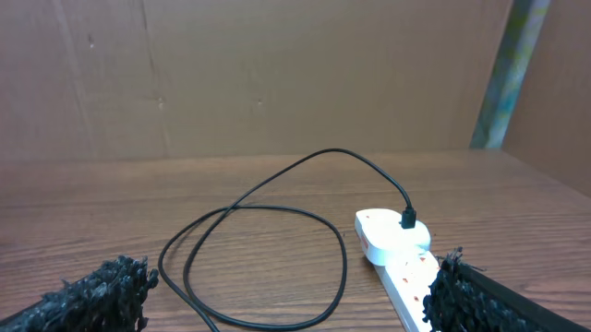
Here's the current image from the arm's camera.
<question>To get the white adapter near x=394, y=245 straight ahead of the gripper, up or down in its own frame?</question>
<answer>down</answer>
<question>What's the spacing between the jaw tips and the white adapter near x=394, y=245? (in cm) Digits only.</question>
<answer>24.1</answer>
